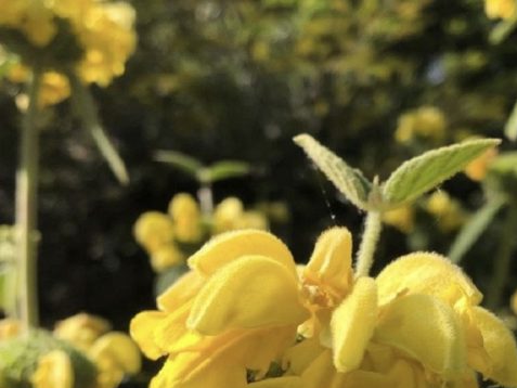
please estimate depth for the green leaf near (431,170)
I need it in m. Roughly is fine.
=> 0.32
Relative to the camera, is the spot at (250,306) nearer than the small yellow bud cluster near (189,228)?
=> Yes
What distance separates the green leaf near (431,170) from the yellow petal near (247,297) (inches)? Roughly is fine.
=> 2
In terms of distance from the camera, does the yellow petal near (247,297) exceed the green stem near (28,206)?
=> No
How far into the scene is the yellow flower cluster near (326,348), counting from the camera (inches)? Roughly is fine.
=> 12
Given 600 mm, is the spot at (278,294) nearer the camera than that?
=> Yes
